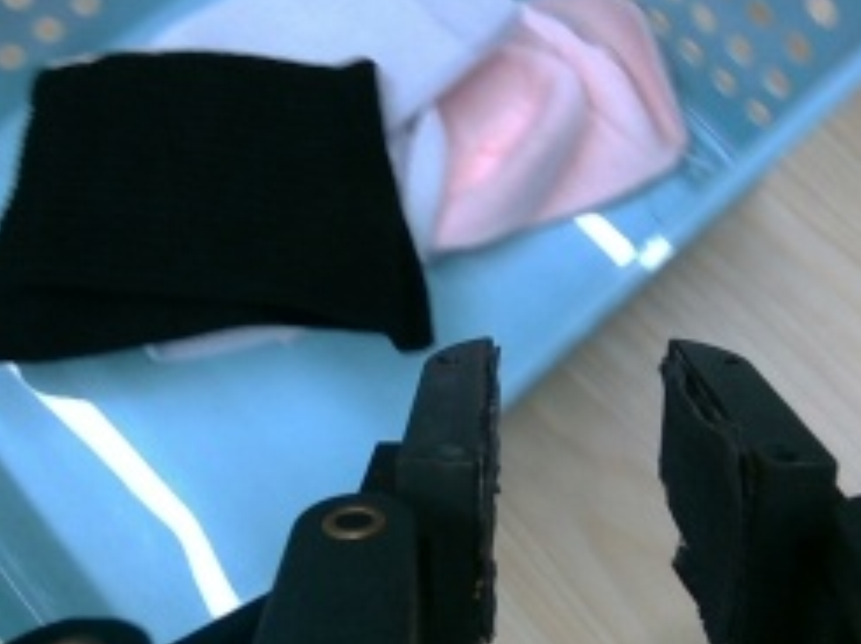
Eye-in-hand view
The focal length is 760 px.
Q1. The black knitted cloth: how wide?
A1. roughly 109 millimeters

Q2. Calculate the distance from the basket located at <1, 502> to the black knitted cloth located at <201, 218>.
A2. roughly 111 millimeters

